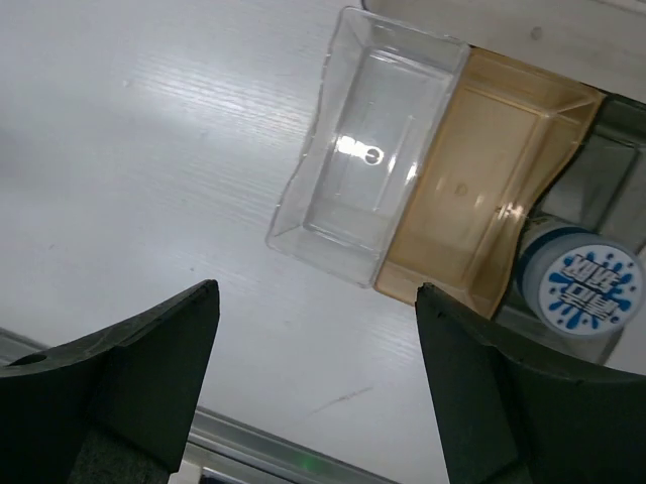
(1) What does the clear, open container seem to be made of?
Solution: Transparent plastic
(2) Point 254,349 and the box located at 363,201: distance?
Solution: About 171 millimetres
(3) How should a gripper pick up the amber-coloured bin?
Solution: Gently, by one of its thin walls
(4) Please report the distance between the lens and point 335,363.
Solution: About 355 millimetres
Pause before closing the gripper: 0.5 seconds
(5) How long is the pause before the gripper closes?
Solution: The pause before the gripper closes is 0.5 seconds.
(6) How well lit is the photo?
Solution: The light is rather dim, with a few bright reflections on the shiny surfaces.
(7) What's the distance between point 406,100 and point 515,76?
Solution: About 80 millimetres
